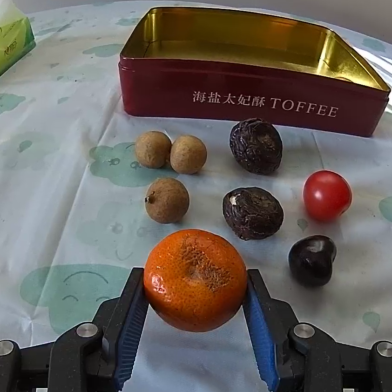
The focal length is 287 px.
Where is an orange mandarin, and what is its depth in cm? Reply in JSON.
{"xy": [194, 279], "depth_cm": 9.9}
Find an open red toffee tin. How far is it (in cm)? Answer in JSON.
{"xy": [253, 105], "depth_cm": 21.5}
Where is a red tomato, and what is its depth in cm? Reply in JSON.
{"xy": [326, 195], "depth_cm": 15.4}
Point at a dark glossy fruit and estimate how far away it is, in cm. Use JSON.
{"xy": [312, 259], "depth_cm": 13.1}
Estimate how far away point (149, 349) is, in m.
0.119
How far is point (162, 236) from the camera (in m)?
0.158
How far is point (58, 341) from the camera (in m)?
0.069
